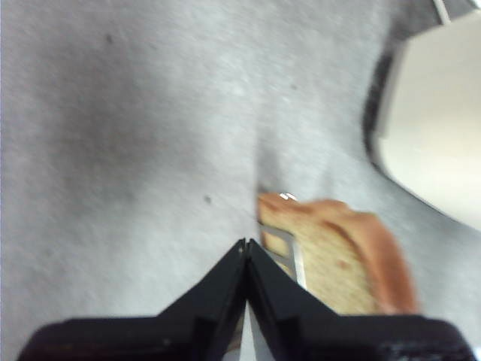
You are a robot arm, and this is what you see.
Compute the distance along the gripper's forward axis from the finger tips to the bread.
about 0.9 in
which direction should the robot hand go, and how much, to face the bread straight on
right: 1.9 in, down: 0.7 in
